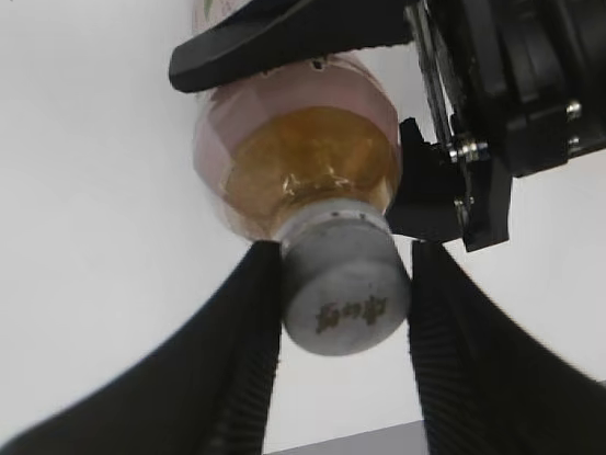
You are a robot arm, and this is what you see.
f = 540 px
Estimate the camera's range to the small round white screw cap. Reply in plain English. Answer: Its depth is about 4.3 inches.
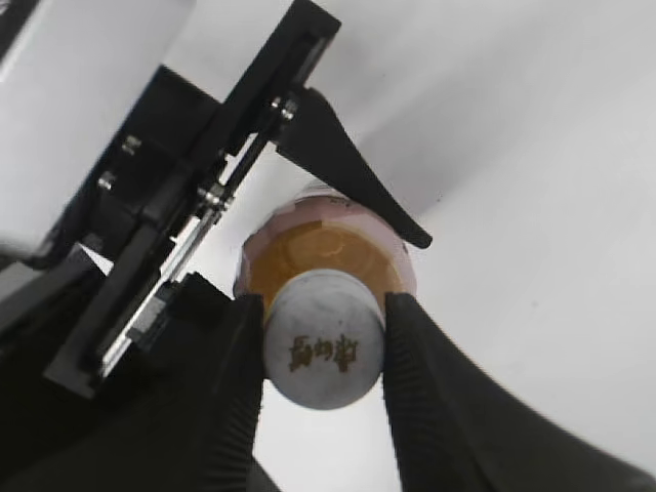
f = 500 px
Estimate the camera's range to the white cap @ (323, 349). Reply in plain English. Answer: Its depth is about 4.5 inches.
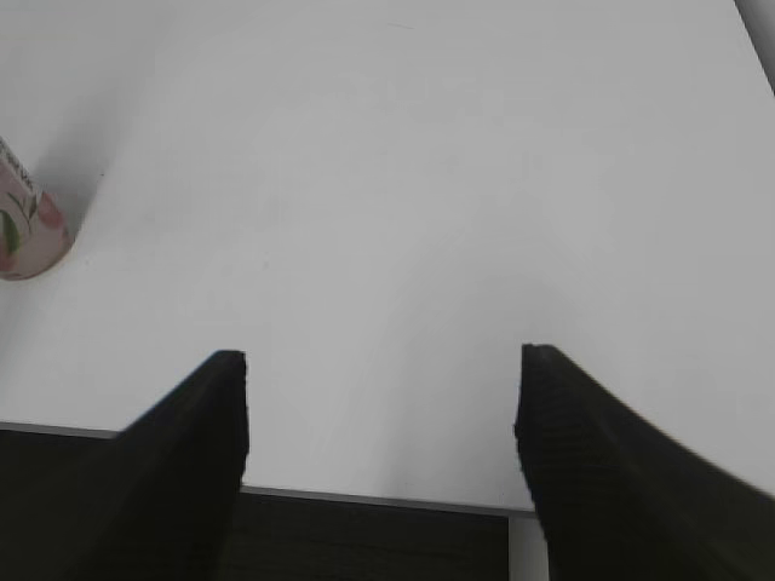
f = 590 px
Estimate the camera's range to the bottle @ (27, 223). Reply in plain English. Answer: Its depth is about 15.5 inches.
